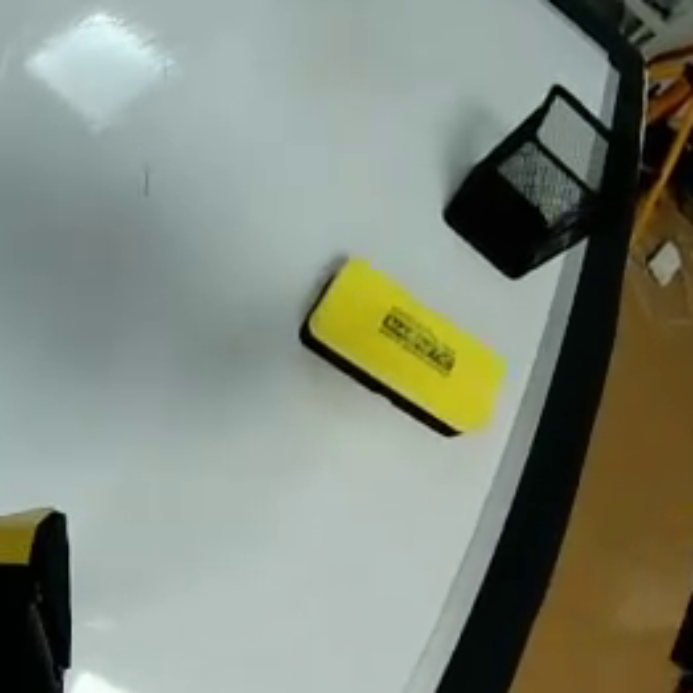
[request] The yellow rectangular plastic eraser at (374, 329): how long?
[reply] 0.110 meters.
[request] Estimate depth: the yellow rectangular plastic eraser at (374, 329).
[reply] 0.282 meters.
